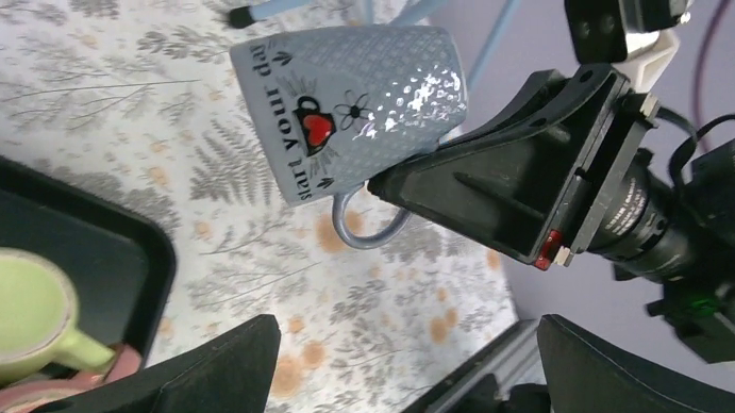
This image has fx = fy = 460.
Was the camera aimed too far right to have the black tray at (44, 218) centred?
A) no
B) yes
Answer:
B
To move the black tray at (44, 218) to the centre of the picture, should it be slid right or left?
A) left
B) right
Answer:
B
